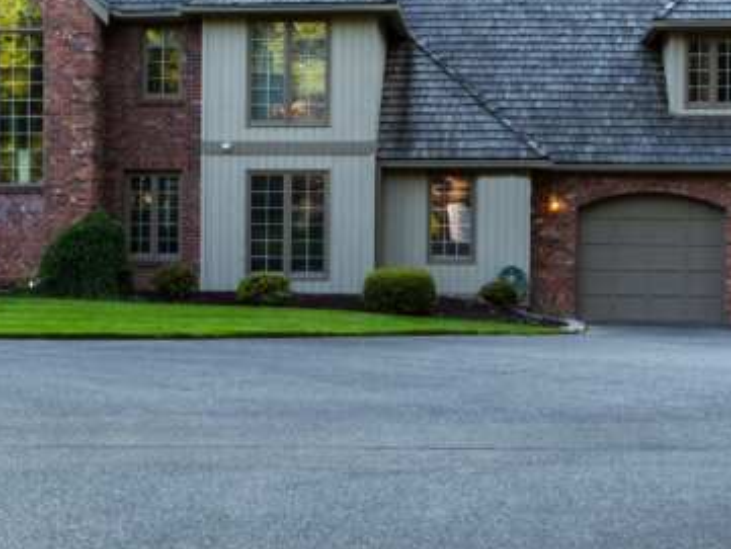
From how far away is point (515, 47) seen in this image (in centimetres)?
2519

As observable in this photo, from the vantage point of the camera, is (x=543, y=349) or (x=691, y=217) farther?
(x=691, y=217)

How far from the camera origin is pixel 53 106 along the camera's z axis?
22041 millimetres

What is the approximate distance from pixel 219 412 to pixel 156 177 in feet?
43.4

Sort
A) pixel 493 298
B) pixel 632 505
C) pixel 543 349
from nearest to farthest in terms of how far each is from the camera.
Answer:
pixel 632 505, pixel 543 349, pixel 493 298

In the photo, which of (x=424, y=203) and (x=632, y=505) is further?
(x=424, y=203)

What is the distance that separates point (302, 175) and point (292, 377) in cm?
987

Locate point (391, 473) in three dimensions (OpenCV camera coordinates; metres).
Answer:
(0.17, 1.31, 7.95)

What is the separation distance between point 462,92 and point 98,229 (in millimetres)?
7462

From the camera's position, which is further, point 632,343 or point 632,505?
point 632,343

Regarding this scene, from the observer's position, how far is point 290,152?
2193cm

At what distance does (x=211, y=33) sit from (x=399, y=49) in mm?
4075

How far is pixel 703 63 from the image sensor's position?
79.0 ft

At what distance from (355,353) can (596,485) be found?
25.0ft

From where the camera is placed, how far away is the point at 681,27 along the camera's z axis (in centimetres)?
2354

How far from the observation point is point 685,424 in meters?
10.2

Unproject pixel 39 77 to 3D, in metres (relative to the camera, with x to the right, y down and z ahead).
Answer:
(-6.23, -3.75, 22.17)

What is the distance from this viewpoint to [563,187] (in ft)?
76.4

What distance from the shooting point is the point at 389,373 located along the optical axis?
13.1m

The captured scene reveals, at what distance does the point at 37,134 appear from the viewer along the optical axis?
2225 centimetres

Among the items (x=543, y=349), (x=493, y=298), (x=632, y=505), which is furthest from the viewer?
(x=493, y=298)

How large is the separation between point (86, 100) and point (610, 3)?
11611 mm

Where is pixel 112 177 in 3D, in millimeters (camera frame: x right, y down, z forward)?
(-4935, -1894, 22776)
